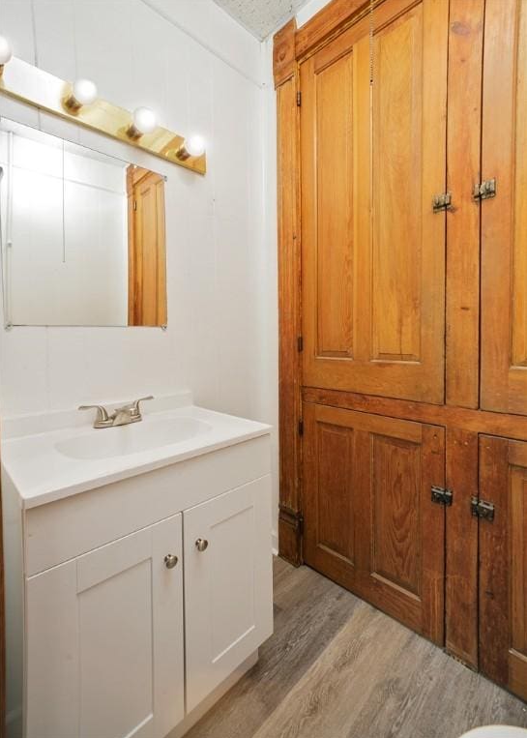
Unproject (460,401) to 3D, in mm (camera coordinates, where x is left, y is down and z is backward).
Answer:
(-662, 110, -1234)

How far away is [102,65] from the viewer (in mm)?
1276

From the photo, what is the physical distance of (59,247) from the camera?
1199 millimetres

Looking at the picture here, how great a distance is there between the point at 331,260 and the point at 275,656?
155cm

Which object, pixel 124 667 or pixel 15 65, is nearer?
pixel 124 667

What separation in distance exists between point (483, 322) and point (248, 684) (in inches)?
55.2

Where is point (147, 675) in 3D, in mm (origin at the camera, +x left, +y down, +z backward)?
(287, 757, -906)

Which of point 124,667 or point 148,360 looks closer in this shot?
point 124,667

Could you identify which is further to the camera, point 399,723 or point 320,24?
point 320,24

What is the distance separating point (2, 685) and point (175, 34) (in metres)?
2.17

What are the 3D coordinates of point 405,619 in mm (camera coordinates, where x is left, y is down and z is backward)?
(-547, 964, -1414)

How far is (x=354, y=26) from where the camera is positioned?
1450 millimetres

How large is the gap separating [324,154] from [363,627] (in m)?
1.96

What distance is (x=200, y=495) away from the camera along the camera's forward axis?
3.38 feet

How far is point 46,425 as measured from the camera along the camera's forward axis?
3.83 ft

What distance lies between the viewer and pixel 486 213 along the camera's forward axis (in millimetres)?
1148

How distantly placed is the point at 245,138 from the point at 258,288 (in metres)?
0.72

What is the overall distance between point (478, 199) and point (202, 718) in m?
1.80

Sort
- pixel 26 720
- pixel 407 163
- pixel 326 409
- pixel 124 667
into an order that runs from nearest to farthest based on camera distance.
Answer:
pixel 26 720 < pixel 124 667 < pixel 407 163 < pixel 326 409

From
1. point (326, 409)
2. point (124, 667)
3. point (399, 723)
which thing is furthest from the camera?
point (326, 409)

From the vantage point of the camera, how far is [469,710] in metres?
1.10

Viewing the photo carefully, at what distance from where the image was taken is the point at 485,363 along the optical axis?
1.17 m

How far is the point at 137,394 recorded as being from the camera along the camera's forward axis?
4.64ft
